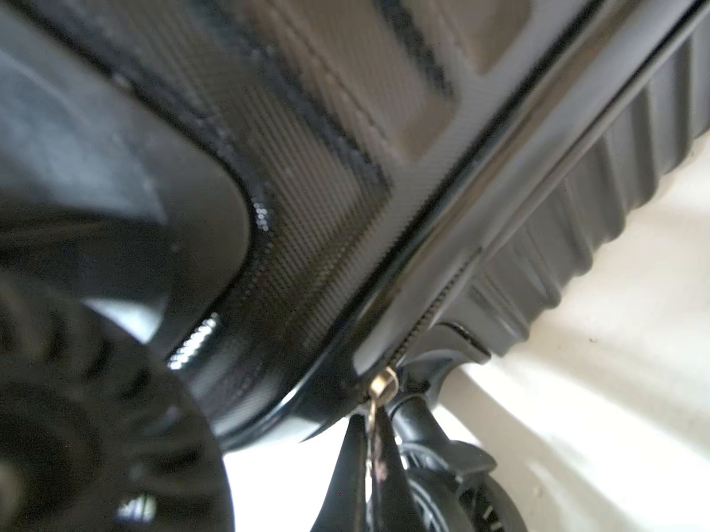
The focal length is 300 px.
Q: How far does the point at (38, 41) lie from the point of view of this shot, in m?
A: 0.047
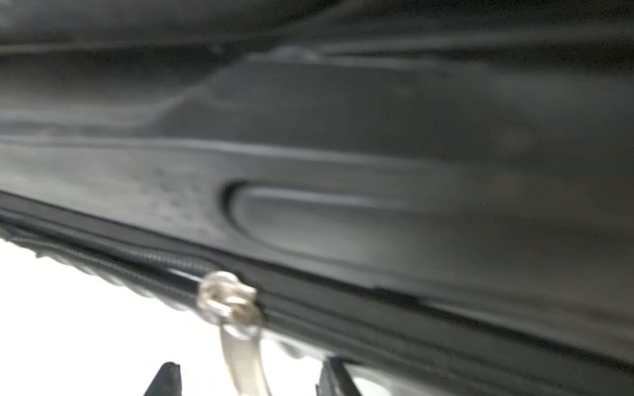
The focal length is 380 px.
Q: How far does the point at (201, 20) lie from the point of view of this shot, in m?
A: 0.046
